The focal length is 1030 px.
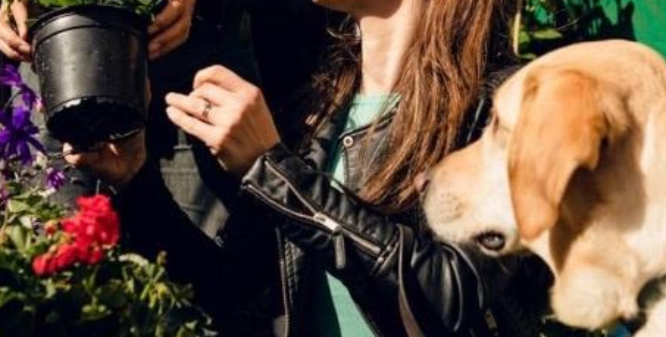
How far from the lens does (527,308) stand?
2432 mm

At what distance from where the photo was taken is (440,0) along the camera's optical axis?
2.61 meters

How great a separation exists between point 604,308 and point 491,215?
32 centimetres

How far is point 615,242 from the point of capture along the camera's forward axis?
194 cm

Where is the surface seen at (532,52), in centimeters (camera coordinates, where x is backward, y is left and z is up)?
(-433, -85, 49)

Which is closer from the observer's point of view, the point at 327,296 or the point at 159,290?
the point at 159,290

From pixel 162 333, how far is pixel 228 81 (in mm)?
784

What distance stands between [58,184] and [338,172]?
2.25ft

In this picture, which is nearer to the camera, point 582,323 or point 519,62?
point 582,323

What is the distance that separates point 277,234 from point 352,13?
64 centimetres

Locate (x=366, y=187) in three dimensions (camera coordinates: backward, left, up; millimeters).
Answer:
(-2396, -79, -44)

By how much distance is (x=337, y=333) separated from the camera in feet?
7.98

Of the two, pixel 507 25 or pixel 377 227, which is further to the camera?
pixel 507 25

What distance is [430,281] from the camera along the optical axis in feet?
6.84

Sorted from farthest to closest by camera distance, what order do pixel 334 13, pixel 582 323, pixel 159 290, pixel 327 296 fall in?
pixel 334 13, pixel 327 296, pixel 582 323, pixel 159 290

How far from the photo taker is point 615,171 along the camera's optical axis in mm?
1946

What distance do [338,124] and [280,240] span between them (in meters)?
0.38

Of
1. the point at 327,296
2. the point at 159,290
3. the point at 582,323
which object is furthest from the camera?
the point at 327,296

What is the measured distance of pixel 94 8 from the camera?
2.00 metres

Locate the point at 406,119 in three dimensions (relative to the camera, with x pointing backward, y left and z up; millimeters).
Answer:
(-2434, -175, 115)

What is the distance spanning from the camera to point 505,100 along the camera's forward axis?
2145 mm

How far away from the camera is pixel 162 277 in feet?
5.31

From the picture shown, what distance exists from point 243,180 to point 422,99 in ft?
1.74
